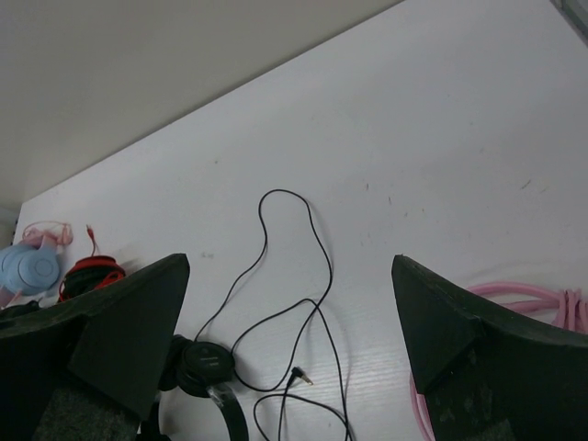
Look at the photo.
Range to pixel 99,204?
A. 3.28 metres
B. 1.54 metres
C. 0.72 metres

C

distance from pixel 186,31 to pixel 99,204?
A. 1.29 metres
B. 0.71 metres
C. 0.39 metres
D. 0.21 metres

C

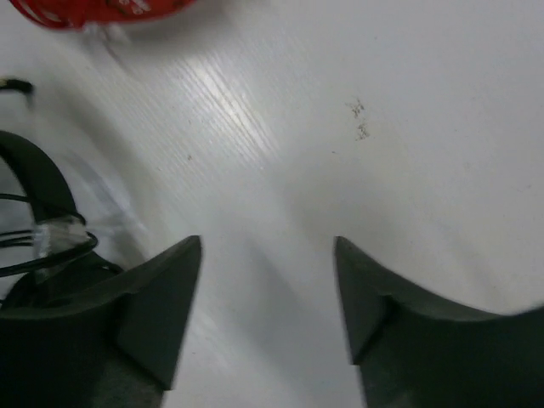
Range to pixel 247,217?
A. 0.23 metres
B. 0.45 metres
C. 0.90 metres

A

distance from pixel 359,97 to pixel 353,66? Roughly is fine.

0.02 metres

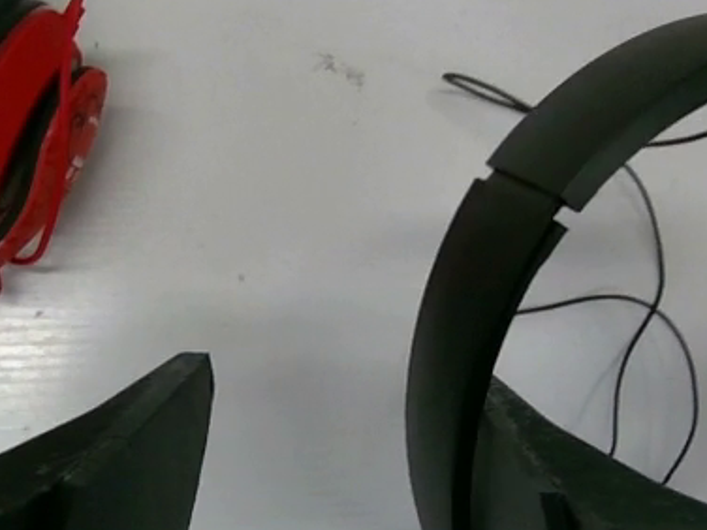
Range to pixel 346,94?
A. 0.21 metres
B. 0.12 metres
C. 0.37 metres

C

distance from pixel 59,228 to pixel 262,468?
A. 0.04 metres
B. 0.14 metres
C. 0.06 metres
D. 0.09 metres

B

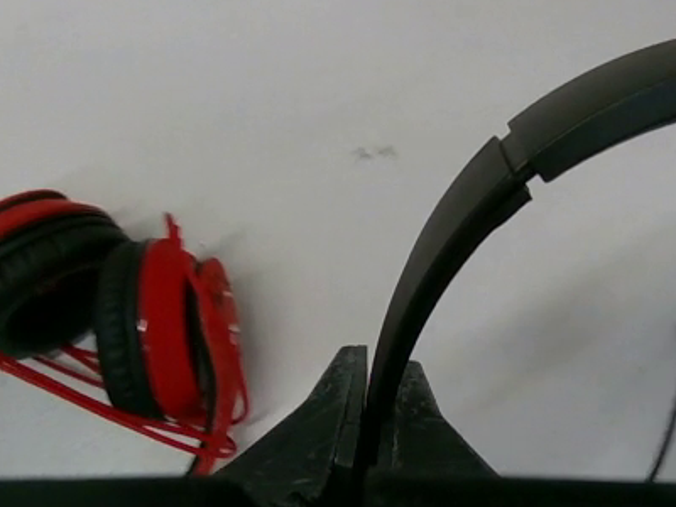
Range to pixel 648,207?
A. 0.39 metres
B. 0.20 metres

A

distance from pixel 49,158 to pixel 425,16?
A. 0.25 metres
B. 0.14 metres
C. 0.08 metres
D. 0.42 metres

A

